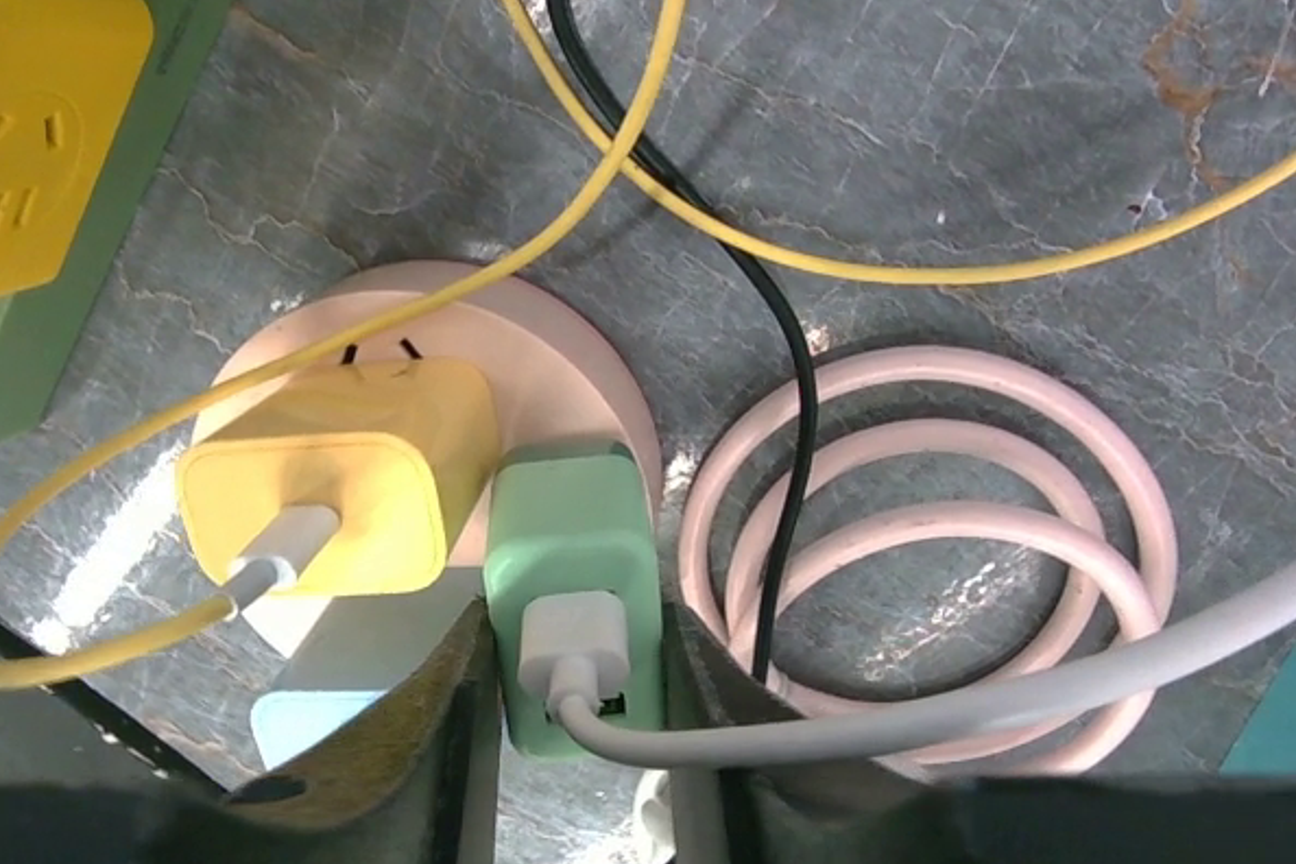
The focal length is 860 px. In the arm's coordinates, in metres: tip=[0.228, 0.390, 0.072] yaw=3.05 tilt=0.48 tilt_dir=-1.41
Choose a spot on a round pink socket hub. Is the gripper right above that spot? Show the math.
Round pink socket hub: pixel (559, 337)
Spot straight below the gripper: (587, 620)
Gap right in the image ~ -0.010 m
Gap up in the image ~ 0.042 m
Image right, in the arm's axes = (cos(yaw), sin(yaw)) = (cos(3.05), sin(3.05)) = (-0.996, 0.091)
Image up, in the arm's axes = (-sin(yaw), cos(yaw)) = (-0.091, -0.996)
Move = gap right * image right + gap up * image up = -0.010 * (-0.996, 0.091) + 0.042 * (-0.091, -0.996) = (0.006, -0.043) m
New position = tip + move = (0.228, 0.390) + (0.006, -0.043) = (0.234, 0.347) m
Length of the move = sqrt(0.006**2 + (-0.043)**2) = 0.043 m
Lined up (within 0.02 m)? 0.043 >= 0.02, so no
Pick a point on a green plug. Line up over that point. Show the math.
Green plug: pixel (570, 548)
Spot straight below the gripper: (587, 620)
Gap right in the image ~ 0.001 m
Gap up in the image ~ 0.024 m
Image right, in the arm's axes = (cos(yaw), sin(yaw)) = (cos(3.05), sin(3.05)) = (-0.996, 0.091)
Image up, in the arm's axes = (-sin(yaw), cos(yaw)) = (-0.091, -0.996)
Move = gap right * image right + gap up * image up = 0.001 * (-0.996, 0.091) + 0.024 * (-0.091, -0.996) = (-0.003, -0.024) m
New position = tip + move = (0.228, 0.390) + (-0.003, -0.024) = (0.225, 0.366) m
Length of the move = sqrt((-0.003)**2 + (-0.024)**2) = 0.024 m
Already lined up (within 0.02 m)? 0.024 >= 0.02, so no
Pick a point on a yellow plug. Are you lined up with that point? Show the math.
Yellow plug: pixel (341, 489)
Spot straight below the gripper: (587, 620)
Gap right in the image ~ -0.035 m
Gap up in the image ~ 0.029 m
Image right, in the arm's axes = (cos(yaw), sin(yaw)) = (cos(3.05), sin(3.05)) = (-0.996, 0.091)
Image up, in the arm's axes = (-sin(yaw), cos(yaw)) = (-0.091, -0.996)
Move = gap right * image right + gap up * image up = -0.035 * (-0.996, 0.091) + 0.029 * (-0.091, -0.996) = (0.032, -0.032) m
New position = tip + move = (0.228, 0.390) + (0.032, -0.032) = (0.260, 0.358) m
Length of the move = sqrt(0.032**2 + (-0.032)**2) = 0.045 m
Lined up (within 0.02 m)? 0.045 >= 0.02, so no
